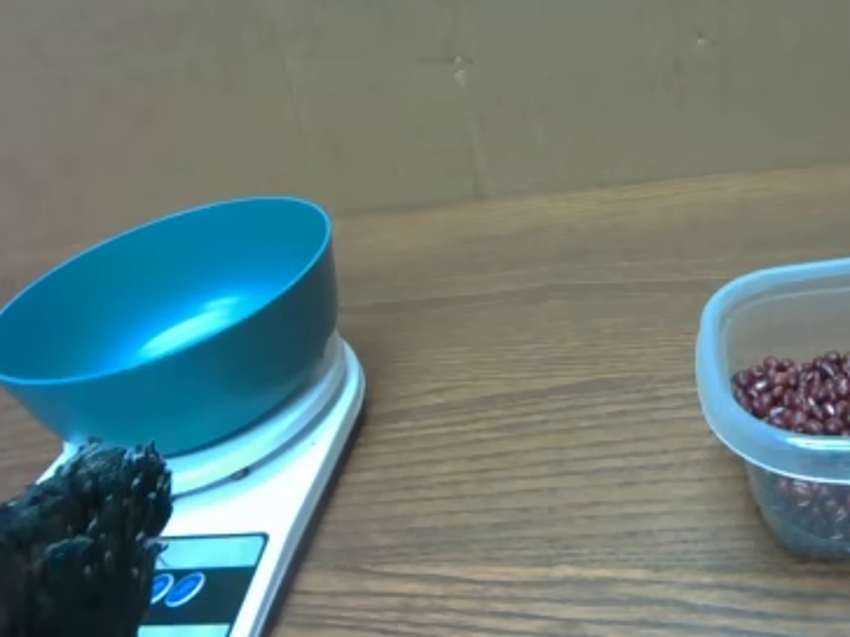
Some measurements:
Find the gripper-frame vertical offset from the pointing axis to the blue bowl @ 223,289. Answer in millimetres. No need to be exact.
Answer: Down by 159 mm
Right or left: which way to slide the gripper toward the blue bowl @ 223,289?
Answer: Left
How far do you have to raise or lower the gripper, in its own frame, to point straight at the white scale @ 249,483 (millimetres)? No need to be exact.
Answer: Down by 185 mm
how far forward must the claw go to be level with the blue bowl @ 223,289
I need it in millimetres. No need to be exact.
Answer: 321 mm
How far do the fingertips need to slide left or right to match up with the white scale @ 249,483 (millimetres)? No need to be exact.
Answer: Left by 135 mm
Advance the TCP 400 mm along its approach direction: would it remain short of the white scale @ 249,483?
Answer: No
